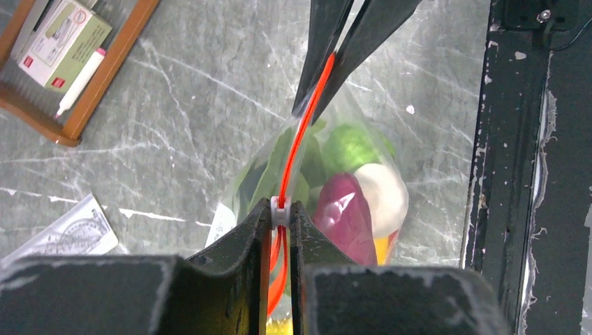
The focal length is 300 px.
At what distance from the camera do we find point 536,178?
32.0 centimetres

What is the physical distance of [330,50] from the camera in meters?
0.12

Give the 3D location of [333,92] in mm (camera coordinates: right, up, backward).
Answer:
(16, 33, -127)

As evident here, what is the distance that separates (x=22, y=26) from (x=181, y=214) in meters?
0.33

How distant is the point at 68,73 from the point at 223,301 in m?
0.46

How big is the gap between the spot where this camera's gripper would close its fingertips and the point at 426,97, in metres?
0.27

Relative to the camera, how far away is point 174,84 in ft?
1.32

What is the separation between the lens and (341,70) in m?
0.12

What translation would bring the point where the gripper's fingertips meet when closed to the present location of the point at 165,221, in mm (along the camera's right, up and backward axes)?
(-164, -51, -245)

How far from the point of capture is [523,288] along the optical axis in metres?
0.32

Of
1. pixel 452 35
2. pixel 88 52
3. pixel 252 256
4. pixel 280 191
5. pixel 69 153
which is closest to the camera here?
pixel 252 256

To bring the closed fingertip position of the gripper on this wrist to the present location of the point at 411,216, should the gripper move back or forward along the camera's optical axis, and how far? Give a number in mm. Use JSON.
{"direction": "forward", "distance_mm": 193}

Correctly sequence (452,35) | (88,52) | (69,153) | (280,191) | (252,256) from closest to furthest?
(252,256)
(280,191)
(452,35)
(88,52)
(69,153)

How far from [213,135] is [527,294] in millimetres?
399

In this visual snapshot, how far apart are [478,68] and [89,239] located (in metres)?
0.54

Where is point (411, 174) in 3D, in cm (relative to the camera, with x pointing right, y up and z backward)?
(13.4, -0.5, -34.5)

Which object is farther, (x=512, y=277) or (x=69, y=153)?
(x=69, y=153)

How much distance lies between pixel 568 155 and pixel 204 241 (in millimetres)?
423

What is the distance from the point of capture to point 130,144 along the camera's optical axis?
40.9 cm

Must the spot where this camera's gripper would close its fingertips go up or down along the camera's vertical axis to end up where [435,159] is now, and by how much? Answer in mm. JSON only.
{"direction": "up", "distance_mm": 29}

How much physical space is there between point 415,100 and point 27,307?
37.1 centimetres

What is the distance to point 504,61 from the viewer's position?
0.33 metres

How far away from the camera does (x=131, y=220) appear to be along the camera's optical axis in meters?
0.40

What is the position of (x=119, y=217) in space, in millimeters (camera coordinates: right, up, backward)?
(-239, -65, -406)

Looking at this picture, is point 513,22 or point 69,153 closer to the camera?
point 513,22

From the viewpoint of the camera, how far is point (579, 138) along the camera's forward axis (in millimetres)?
314
